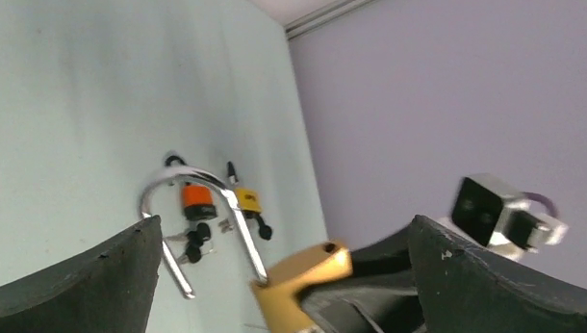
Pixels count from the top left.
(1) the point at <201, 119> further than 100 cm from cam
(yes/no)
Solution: no
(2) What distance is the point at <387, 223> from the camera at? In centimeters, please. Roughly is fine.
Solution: approximately 86 cm
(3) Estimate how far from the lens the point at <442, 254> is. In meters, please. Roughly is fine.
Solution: approximately 0.12 m
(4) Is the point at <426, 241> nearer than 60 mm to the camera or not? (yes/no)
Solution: no
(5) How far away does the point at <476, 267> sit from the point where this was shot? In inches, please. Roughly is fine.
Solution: approximately 4 in
